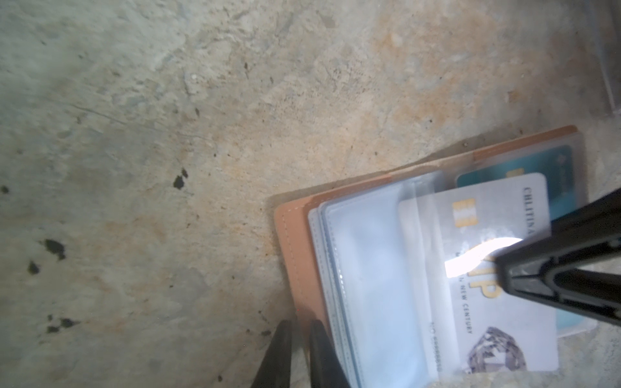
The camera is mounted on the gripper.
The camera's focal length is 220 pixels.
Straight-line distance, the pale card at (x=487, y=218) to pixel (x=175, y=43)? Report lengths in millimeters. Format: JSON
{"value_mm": 142}
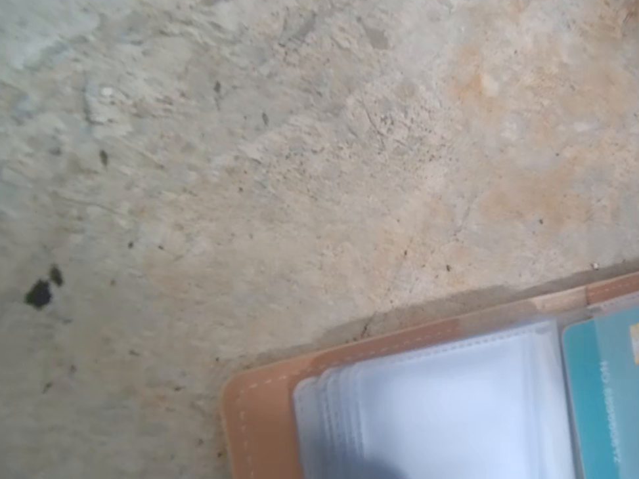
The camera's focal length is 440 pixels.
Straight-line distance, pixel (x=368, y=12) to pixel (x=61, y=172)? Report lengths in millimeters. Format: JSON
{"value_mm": 72}
